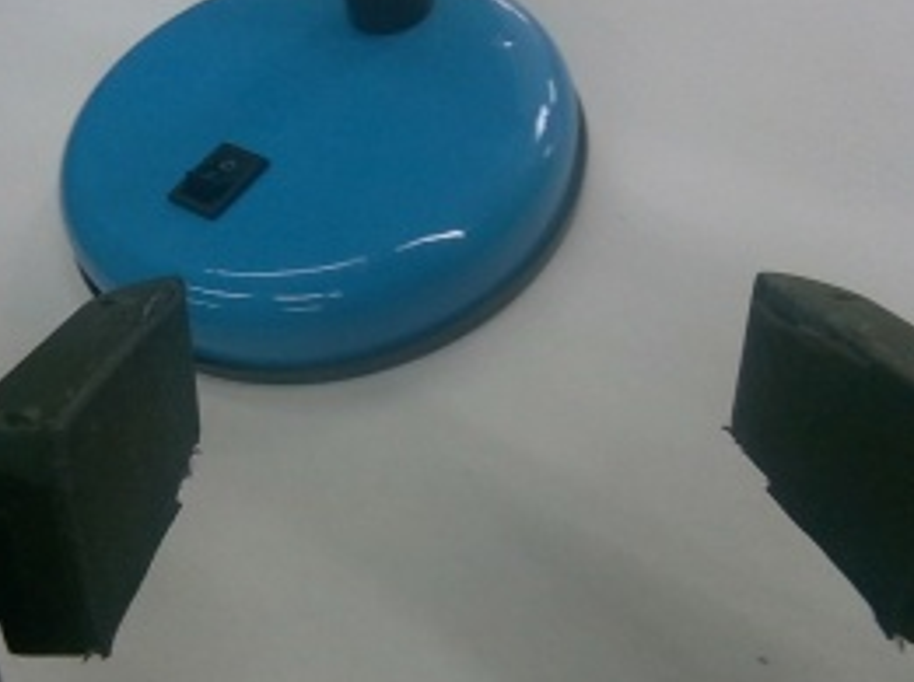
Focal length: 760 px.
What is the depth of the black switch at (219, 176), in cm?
18.8
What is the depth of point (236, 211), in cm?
17.8
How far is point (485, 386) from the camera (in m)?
0.17
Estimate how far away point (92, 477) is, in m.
0.07
